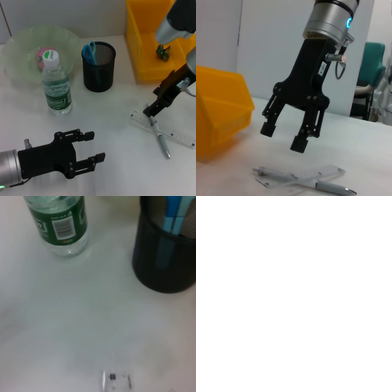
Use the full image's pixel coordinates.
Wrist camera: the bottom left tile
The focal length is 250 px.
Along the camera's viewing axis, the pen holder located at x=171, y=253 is 0.21m out.
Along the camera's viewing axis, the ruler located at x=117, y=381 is 0.25m out.
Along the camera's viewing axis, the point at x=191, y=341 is 0.26m out.
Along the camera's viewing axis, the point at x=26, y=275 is 0.30m out.
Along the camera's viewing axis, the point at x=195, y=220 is 0.27m out.
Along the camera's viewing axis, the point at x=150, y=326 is 0.27m out.
